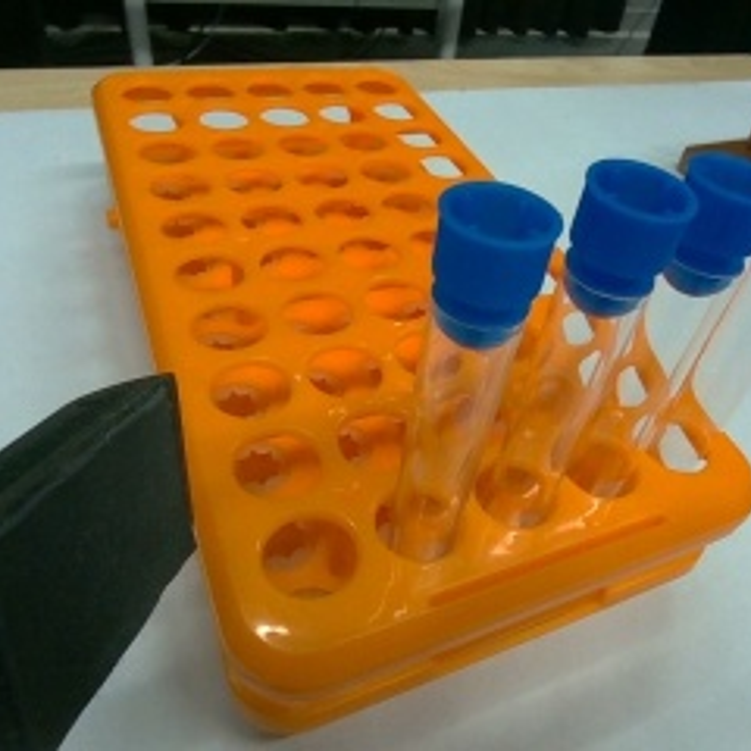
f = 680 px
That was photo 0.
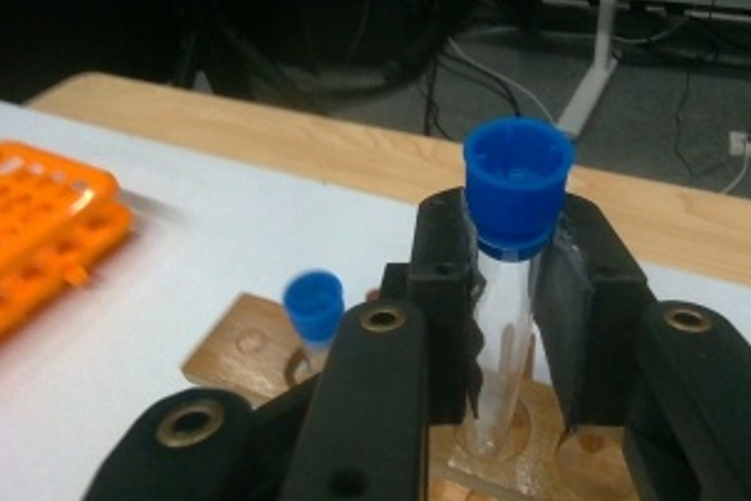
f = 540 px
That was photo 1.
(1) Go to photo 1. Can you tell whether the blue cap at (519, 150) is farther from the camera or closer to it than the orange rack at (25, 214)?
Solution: closer
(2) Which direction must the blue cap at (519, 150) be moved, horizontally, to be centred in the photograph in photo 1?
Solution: left
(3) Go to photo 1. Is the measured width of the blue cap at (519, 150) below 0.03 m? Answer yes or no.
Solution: yes
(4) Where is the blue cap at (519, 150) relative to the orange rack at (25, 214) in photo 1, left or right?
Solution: right
